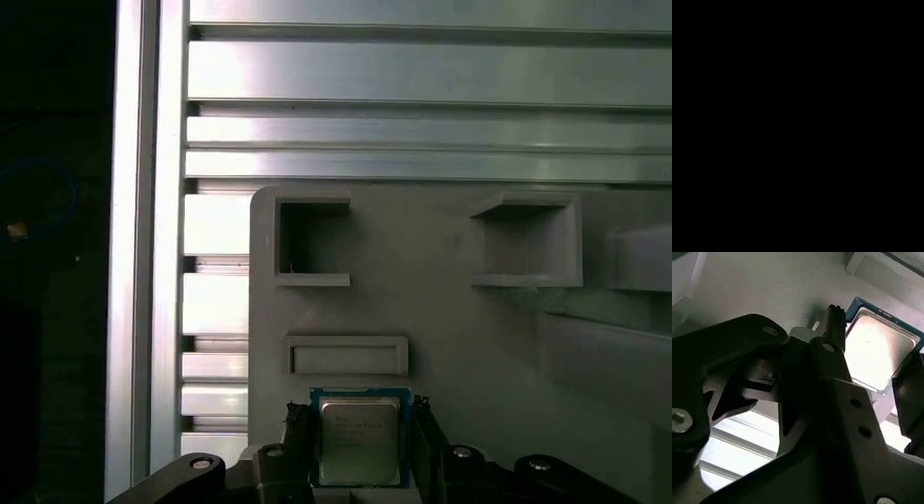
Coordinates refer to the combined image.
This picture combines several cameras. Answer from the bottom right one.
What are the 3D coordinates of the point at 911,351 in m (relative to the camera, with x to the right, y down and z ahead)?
(0.052, -0.012, 0.147)

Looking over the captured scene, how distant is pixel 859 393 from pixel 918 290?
0.100 m

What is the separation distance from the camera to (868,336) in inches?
5.76

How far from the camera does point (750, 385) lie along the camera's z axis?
0.376 ft

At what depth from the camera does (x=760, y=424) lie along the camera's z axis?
258 millimetres

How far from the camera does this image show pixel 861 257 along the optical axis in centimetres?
16.1

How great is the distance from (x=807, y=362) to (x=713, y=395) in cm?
3.0

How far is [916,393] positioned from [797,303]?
90 mm

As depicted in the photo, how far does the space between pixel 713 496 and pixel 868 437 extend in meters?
0.036

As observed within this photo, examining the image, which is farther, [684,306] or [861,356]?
[684,306]

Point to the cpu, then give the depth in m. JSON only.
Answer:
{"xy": [877, 351], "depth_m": 0.149}

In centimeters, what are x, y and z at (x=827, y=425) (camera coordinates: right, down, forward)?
(0.7, 1.2, 8.4)

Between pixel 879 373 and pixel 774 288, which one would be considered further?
pixel 774 288

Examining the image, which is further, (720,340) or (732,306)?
(732,306)

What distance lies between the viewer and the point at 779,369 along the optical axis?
11.4 centimetres

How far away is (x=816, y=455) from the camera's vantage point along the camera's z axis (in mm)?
79

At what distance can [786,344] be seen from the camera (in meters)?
0.115

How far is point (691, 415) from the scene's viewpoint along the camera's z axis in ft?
0.247
